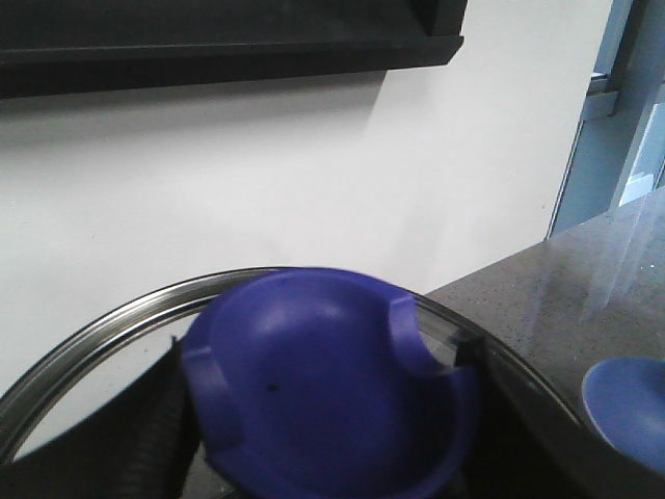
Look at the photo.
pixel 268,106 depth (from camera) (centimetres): 40
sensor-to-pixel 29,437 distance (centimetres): 14
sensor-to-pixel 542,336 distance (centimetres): 60
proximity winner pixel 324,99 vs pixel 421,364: pixel 421,364
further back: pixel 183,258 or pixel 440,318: pixel 183,258
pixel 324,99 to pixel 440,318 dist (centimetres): 28
